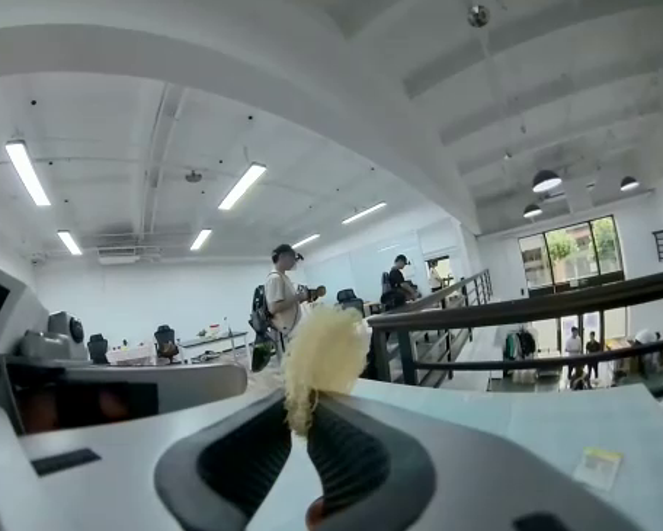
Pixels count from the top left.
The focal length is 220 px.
How far into the scene is the surface at (127, 210), counting from the camera?
The camera is 3.34 m from the surface at (127, 210).
What is the distance between the surface at (436, 112) and the surface at (483, 147), measured point to point?
Looks like 1.59 m.
Estimate how far from the lens the surface at (415, 380) is.
Estimated at 0.92 m.
What is the true 3D distance from the surface at (428, 179) to the surface at (415, 380)?
That's roughly 2.11 m.
